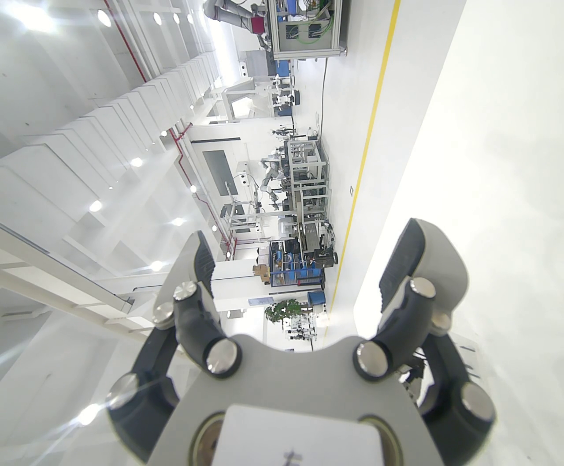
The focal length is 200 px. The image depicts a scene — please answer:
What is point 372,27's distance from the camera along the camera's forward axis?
1796mm

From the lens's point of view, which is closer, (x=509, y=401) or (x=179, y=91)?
(x=509, y=401)

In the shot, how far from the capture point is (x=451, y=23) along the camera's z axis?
1.003m

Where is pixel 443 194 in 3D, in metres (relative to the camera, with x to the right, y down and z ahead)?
(0.213, -0.034, 0.287)

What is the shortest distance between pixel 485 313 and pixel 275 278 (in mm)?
5959

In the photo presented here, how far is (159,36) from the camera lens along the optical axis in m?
4.169

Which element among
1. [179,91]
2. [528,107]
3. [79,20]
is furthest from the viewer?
[179,91]

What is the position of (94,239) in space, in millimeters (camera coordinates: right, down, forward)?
(-3335, 355, 3213)

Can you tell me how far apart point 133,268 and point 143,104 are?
11.172 ft

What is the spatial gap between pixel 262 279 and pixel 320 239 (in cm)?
219.4

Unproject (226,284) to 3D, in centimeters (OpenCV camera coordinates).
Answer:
(-222.5, 204.2, 599.1)

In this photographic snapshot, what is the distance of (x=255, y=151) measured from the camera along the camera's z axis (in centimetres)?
615.7

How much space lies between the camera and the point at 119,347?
176.51 inches

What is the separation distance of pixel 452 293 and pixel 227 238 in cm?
755.5

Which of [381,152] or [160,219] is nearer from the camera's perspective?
[381,152]

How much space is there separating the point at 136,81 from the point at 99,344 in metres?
5.499

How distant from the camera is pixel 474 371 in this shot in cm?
25.9

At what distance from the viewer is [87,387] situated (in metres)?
3.873

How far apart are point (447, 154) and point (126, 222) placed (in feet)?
15.240

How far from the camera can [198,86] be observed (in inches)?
194.46

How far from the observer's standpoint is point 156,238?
16.324ft

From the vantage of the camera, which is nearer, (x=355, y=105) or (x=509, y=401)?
(x=509, y=401)

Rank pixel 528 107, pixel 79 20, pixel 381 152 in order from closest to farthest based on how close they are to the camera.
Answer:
pixel 528 107, pixel 381 152, pixel 79 20
